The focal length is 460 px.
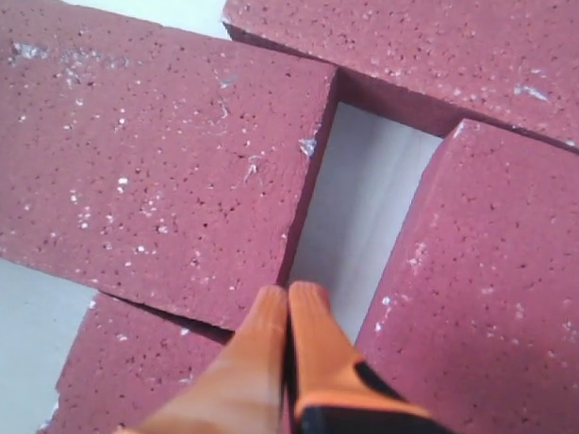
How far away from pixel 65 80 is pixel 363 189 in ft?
0.482

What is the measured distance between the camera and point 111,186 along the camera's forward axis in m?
0.199

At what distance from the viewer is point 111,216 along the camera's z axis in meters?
0.198

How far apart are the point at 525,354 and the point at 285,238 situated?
100 mm

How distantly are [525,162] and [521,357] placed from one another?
74 mm

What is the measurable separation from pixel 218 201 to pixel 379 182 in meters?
0.086

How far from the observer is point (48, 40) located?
0.207 meters

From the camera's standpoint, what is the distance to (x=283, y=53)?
7.95 inches

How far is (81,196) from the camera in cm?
20.0

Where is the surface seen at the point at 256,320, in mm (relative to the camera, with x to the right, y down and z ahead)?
(-7, 21, 96)

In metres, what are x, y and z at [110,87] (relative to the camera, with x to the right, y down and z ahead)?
(-0.078, -0.057, 0.202)

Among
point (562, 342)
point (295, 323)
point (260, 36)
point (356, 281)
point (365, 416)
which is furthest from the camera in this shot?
point (356, 281)

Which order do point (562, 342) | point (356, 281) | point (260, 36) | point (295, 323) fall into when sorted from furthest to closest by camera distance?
point (356, 281) → point (260, 36) → point (562, 342) → point (295, 323)

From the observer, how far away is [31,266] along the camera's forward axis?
0.653 ft

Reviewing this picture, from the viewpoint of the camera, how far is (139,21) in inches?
8.00

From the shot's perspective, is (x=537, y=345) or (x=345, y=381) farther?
(x=537, y=345)

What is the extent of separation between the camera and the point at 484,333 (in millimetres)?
178

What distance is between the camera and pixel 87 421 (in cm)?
19.2

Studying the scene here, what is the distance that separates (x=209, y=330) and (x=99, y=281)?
0.164 ft

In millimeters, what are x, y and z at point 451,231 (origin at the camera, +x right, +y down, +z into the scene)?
(63, 5, 182)

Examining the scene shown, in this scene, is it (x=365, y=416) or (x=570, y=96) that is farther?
(x=570, y=96)

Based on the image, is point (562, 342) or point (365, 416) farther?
point (562, 342)

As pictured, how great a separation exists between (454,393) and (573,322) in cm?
5.1
